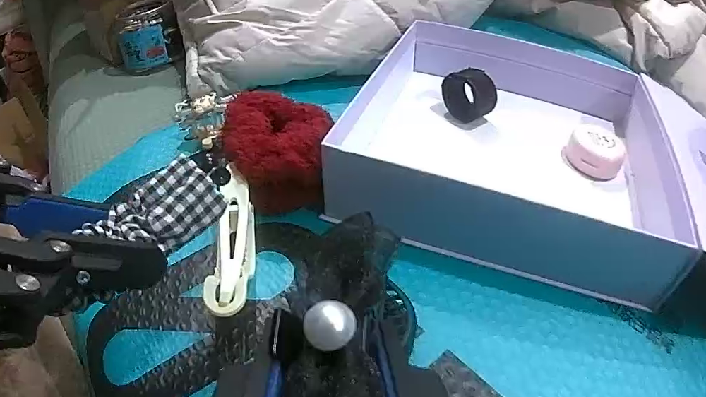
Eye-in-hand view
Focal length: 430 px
**A point further along the ray from the round pink compact past the pearl lies on which side of the pearl, left or right?**
left

**If two balls were rolled at equal speed straight from the camera, one to the pearl and one to the round pink compact, which object would be hit first, the round pink compact or the pearl?**
the pearl

**Would a computed width ratio of the pearl over the round pink compact above one be a mistake?**
yes

**If the robot must push one through a tight opening, which is the riskier choice, the pearl or the round pink compact?**
the round pink compact

**If the round pink compact and the pearl traded places in a tray, with the round pink compact moving to where the pearl is, which way in the image would the round pink compact move, right or left?**
left

**In a depth image where larger numbers mean farther from the camera, which would have the larger value, the pearl or the round pink compact?**
the round pink compact

